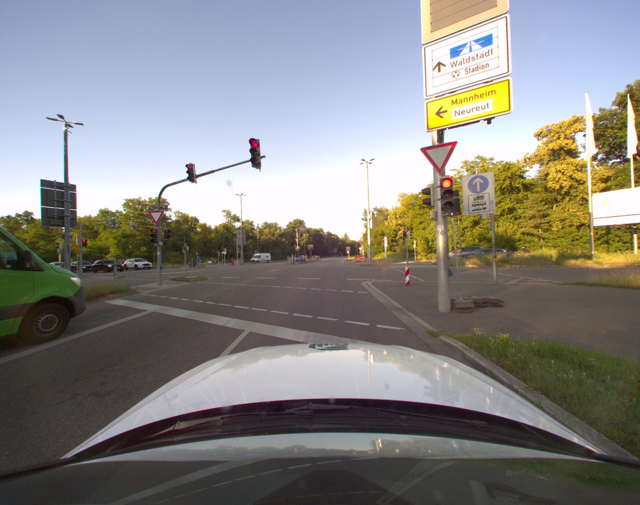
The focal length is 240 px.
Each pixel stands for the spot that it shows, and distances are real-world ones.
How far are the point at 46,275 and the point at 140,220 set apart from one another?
8170 centimetres

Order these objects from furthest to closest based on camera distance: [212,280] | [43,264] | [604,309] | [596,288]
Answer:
[212,280], [596,288], [604,309], [43,264]

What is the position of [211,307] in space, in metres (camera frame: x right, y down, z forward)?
(-3.12, 1.57, 7.07)

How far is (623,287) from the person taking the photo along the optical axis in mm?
7555

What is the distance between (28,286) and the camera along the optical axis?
13.9 feet

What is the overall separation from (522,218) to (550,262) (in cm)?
3045

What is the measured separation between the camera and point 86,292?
5.30 meters

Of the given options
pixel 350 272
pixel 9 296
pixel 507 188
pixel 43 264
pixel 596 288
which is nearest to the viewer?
pixel 9 296

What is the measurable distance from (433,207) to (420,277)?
24.8 feet

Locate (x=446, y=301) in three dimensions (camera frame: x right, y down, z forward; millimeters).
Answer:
(3570, 1354, 6737)

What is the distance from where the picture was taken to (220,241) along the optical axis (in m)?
66.0

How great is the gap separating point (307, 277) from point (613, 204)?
64.7ft

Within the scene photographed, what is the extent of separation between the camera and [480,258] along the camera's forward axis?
59.8ft

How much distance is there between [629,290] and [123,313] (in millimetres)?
14653

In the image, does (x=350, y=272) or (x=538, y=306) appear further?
(x=350, y=272)

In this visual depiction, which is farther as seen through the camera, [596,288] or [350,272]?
[350,272]

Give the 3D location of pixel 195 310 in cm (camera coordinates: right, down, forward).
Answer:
(-348, 159, 686)

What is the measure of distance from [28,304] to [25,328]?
0.42 m

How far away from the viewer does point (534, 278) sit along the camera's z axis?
10.7m

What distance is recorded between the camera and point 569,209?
32.7m

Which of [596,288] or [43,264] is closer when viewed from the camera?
[43,264]

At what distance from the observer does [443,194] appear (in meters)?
5.61

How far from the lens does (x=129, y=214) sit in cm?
6396
